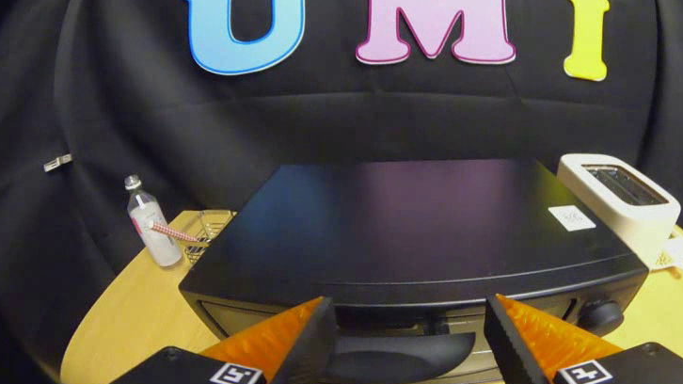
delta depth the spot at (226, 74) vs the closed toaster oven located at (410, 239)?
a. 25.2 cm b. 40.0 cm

b

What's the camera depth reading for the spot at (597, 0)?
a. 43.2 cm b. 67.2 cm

a

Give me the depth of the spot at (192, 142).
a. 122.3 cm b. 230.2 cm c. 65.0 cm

c

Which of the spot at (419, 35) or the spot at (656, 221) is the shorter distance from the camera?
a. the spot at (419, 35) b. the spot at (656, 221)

b

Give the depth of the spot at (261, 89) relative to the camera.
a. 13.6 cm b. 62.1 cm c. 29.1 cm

b

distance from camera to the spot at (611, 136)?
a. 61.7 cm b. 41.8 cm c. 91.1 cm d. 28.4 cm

a

